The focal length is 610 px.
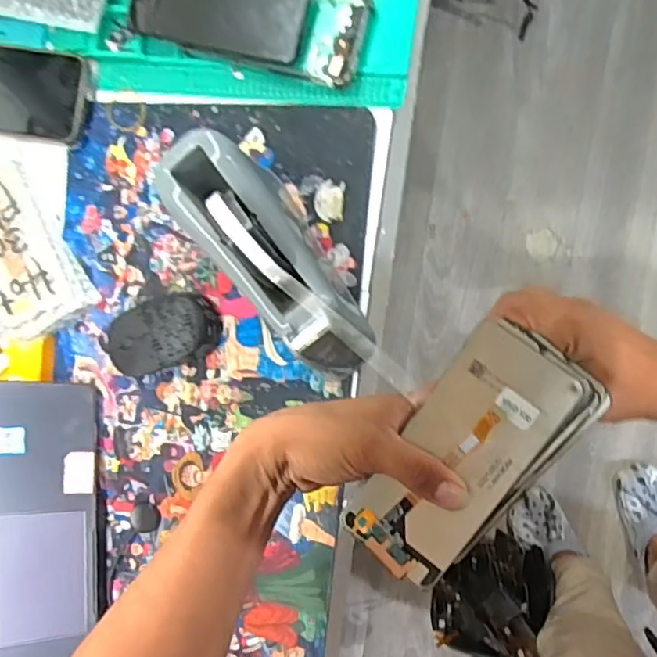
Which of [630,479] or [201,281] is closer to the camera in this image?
[201,281]

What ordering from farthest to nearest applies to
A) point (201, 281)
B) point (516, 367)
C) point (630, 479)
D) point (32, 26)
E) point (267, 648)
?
1. point (630, 479)
2. point (32, 26)
3. point (201, 281)
4. point (267, 648)
5. point (516, 367)

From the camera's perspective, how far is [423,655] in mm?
1201

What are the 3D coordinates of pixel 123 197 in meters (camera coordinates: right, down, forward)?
(-0.190, -0.115, 0.630)

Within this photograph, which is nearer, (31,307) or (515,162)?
(31,307)

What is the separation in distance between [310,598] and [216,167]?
1.208ft

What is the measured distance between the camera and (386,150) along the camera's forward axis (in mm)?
576

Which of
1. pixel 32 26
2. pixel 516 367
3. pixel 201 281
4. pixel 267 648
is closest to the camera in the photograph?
pixel 516 367

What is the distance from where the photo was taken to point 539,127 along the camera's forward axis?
4.362ft

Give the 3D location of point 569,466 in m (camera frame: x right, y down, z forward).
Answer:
(0.494, 0.284, 1.178)

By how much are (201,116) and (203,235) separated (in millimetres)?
163

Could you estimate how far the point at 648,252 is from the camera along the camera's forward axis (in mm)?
1220

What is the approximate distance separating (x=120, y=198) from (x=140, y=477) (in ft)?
0.870

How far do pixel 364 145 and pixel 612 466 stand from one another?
0.902 m

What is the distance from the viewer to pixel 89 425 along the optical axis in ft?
1.914

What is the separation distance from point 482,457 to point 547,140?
1131 mm

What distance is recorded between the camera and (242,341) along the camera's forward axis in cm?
57.7

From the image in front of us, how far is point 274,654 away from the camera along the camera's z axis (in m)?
0.525

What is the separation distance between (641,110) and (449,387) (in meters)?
1.153

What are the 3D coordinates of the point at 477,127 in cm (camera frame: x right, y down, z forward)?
(31.7, -40.0, 135.3)

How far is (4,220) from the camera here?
63.6 centimetres

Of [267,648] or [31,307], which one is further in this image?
[31,307]

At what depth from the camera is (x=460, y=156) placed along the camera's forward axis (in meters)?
1.344
